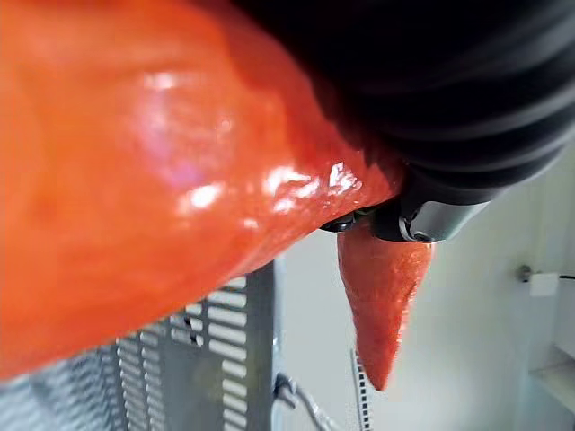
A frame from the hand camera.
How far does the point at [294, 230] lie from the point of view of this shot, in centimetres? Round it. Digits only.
7
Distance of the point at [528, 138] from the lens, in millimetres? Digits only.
63
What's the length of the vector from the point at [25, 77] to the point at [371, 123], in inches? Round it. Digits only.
3
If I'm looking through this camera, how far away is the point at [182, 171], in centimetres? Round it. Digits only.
4
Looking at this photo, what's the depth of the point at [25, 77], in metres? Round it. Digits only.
0.04
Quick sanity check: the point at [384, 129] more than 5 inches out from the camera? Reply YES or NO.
NO
